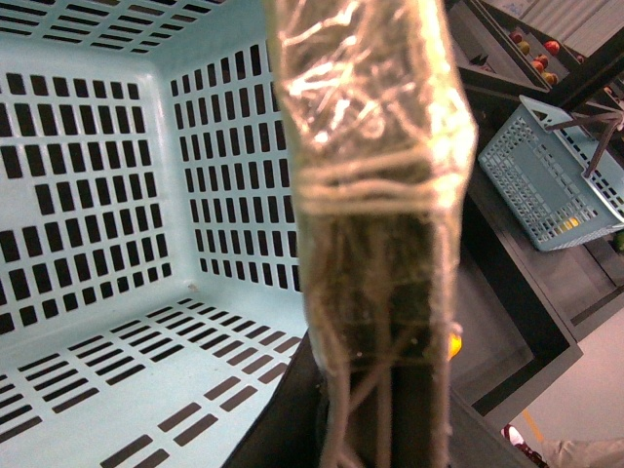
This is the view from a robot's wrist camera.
Distance, the spot at (133, 219) to the spot at (499, 165), in centimetres? Answer in a sentence. The real-world distance between the spot at (133, 219) and the spot at (499, 165) is approximately 112.5 cm.
Work out how far the spot at (47, 331) is from the spot at (174, 70). (Unit: centimetres) Answer in a sentence. The Euclidean distance from the spot at (47, 331) to the spot at (174, 70) measures 21.0 cm.
Distance of the spot at (98, 331) from camera < 17 cm? True or false? False.
Tell me the distance from the viewpoint to the spot at (133, 219). (Unit: centimetres) Answer in a sentence. The spot at (133, 219) lies at roughly 31.7 cm from the camera.
Can you tell me whether the spot at (203, 283) or the spot at (96, 26) is closer to the camera? Answer in a sentence. Comparing how far the spot at (203, 283) and the spot at (96, 26) are from the camera, the nearer is the spot at (96, 26).
From where this photo was taken, how far away is the spot at (499, 165), in centimetres? Answer in a sentence. From where the picture was taken, the spot at (499, 165) is about 116.4 cm away.
